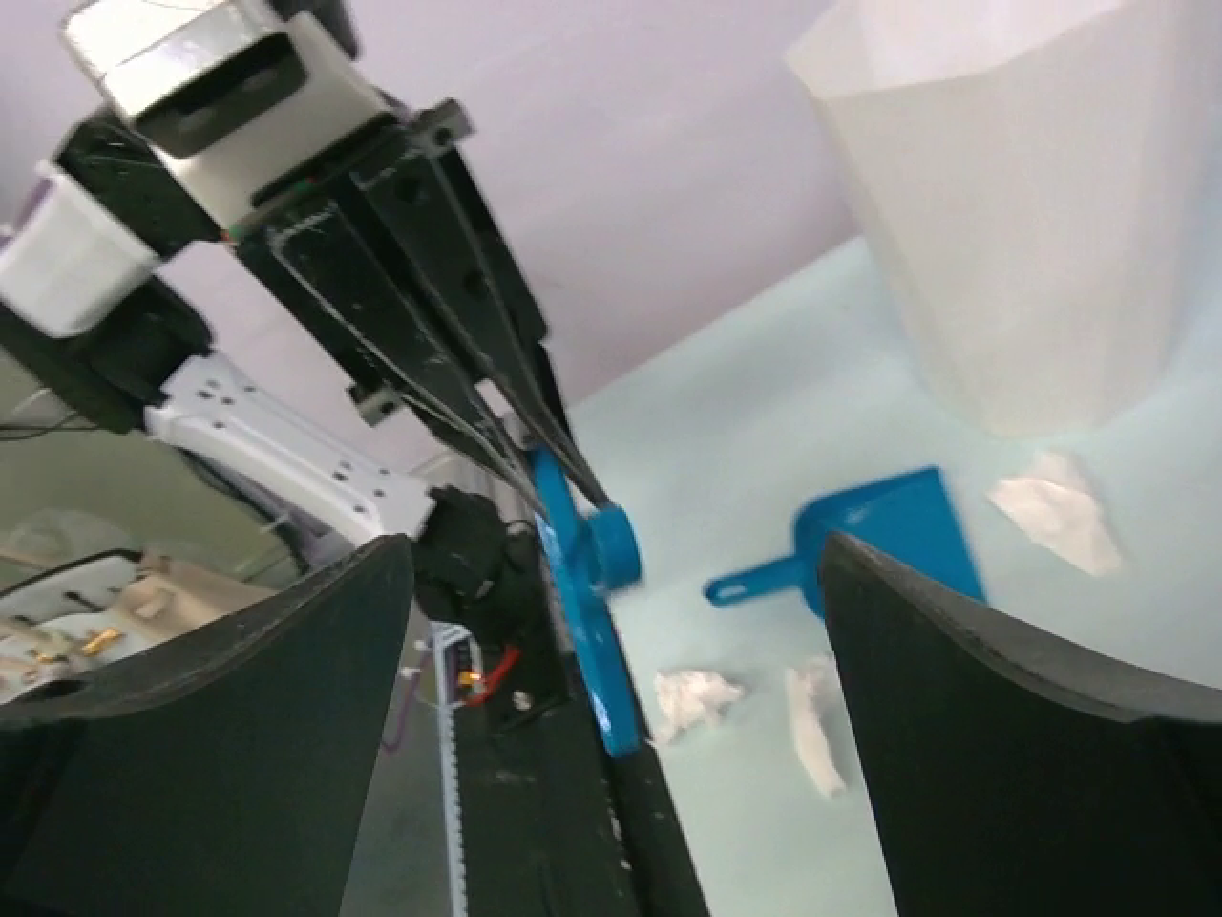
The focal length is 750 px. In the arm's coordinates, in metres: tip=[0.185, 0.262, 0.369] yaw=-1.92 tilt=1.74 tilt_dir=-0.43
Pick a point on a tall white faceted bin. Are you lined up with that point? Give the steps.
Tall white faceted bin: at (1032, 190)
Spot straight below the gripper: below the image
Offset right in the image ~ 0.183 m
Offset up in the image ~ 0.285 m
Image right, in the arm's axes = (cos(yaw), sin(yaw)) = (cos(-1.92), sin(-1.92)) = (-0.342, -0.940)
Image up, in the arm's axes = (-sin(yaw), cos(yaw)) = (0.940, -0.342)
Move = offset right * image right + offset up * image up = 0.183 * (-0.342, -0.940) + 0.285 * (0.940, -0.342) = (0.205, -0.269) m
Target = tip + move = (0.185, 0.262) + (0.205, -0.269) = (0.390, -0.007) m
Distance to move = sqrt(0.205**2 + (-0.269)**2) = 0.338 m
Lined up (within 0.02 m)? 0.338 >= 0.02, so no
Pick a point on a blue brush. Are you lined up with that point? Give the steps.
Blue brush: at (577, 612)
Spot straight below the gripper: below the image
Offset right in the image ~ -0.050 m
Offset up in the image ~ 0.055 m
Image right, in the arm's axes = (cos(yaw), sin(yaw)) = (cos(-1.92), sin(-1.92)) = (-0.342, -0.940)
Image up, in the arm's axes = (-sin(yaw), cos(yaw)) = (0.940, -0.342)
Move = offset right * image right + offset up * image up = -0.050 * (-0.342, -0.940) + 0.055 * (0.940, -0.342) = (0.069, 0.028) m
Target = tip + move = (0.185, 0.262) + (0.069, 0.028) = (0.254, 0.290) m
Distance to move = sqrt(0.069**2 + 0.028**2) = 0.074 m
Lined up (within 0.02 m)? 0.074 >= 0.02, so no
